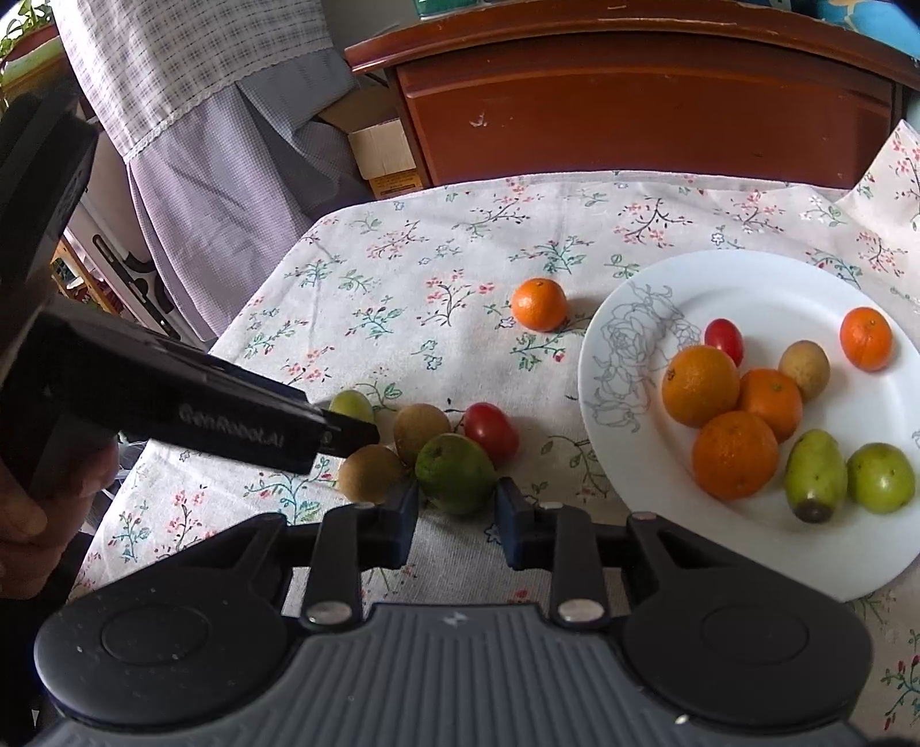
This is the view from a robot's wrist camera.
Input: The green fruit at (455, 473) stays where it is. Does the white plate at (781, 301) need to be moved left or right to reach it?
Output: left
Input: Which horizontal direction does the red cherry tomato at (487, 424) take toward the white plate at (781, 301) in this image, right or left?
Output: right
Input: in this photo, which way does the orange at (701, 385) have to slide to end up at the green fruit at (455, 473): right or left?
Output: left
